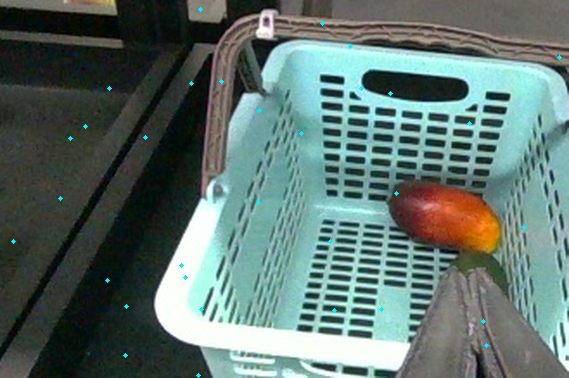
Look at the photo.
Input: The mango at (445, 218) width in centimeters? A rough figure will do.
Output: 6 cm
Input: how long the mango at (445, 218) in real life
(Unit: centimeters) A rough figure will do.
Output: 12 cm
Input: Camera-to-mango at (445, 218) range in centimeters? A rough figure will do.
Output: 70 cm
